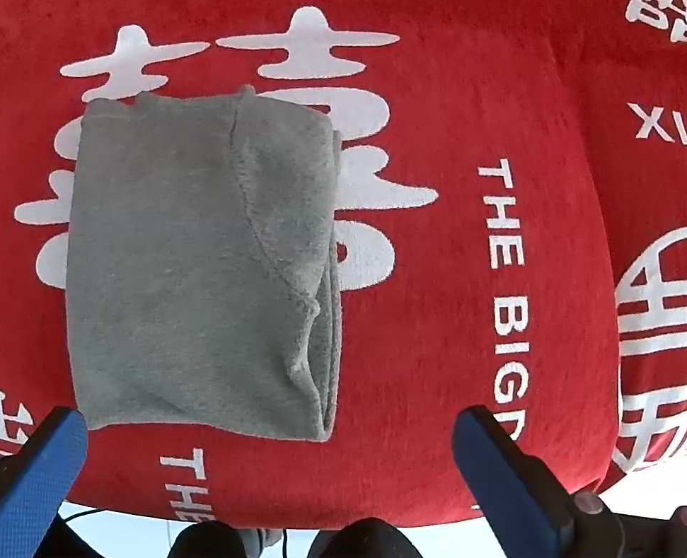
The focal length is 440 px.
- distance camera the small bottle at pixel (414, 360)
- not in view
- Between pixel (306, 423) and pixel (206, 194), how far is it?
- 17.1cm
- Determine whether pixel (419, 175) is located at a distance greater than 20cm from the camera. Reply YES or NO.
- YES
